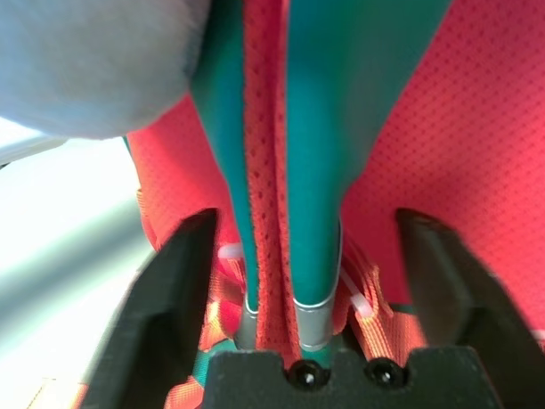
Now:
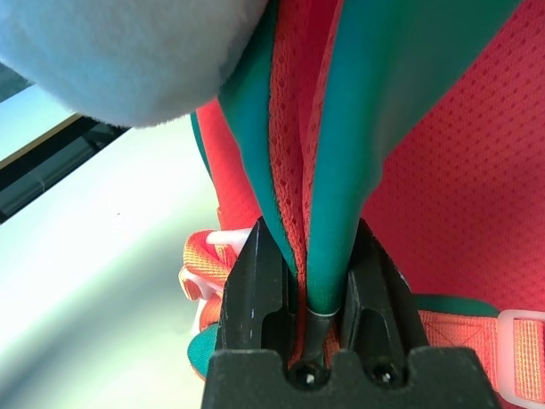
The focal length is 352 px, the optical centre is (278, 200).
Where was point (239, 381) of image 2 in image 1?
on the gripper
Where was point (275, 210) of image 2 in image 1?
moved
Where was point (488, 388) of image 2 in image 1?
on the gripper
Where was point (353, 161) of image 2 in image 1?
moved
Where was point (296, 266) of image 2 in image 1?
moved
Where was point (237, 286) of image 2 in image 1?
on the gripper
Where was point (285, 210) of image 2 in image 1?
moved
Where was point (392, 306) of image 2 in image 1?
on the gripper
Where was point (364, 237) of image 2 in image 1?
on the gripper
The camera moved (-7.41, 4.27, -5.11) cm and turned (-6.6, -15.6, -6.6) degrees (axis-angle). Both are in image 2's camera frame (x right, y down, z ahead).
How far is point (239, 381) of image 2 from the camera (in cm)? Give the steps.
Match in image 1: it moves with the camera, so can't triangulate
Depth ≈ 6.2 cm
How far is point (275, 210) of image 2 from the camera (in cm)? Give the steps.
Match in image 1: it moved, so can't triangulate
Depth ≈ 8.4 cm
